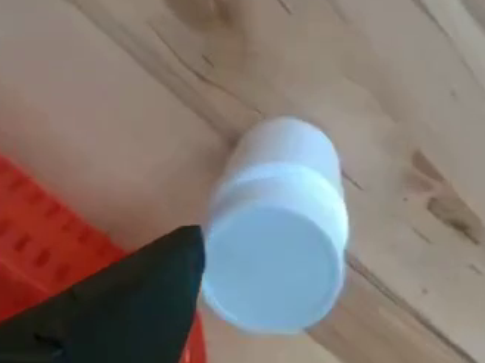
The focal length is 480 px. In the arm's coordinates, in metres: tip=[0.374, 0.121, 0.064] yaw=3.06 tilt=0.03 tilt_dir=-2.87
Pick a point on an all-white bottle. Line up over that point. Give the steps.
All-white bottle: pixel (276, 227)
Going straight down, the gripper lands at: (350, 190)
Offset right in the image ≈ -0.019 m
Offset up in the image ≈ 0.004 m
Image right, in the arm's axes = (cos(yaw), sin(yaw)) = (cos(3.06), sin(3.06)) = (-0.997, 0.082)
Image up, in the arm's axes = (-sin(yaw), cos(yaw)) = (-0.082, -0.997)
Move = offset right × image right + offset up × image up = -0.019 × (-0.997, 0.082) + 0.004 × (-0.082, -0.997) = (0.019, -0.006) m
Target = tip + move = (0.374, 0.121) + (0.019, -0.006) = (0.393, 0.115) m
Distance to move = √(0.019² + (-0.006)²) = 0.01992 m
Lined up to begin with (within 0.02 m)? 0.01992 < 0.02, so yes
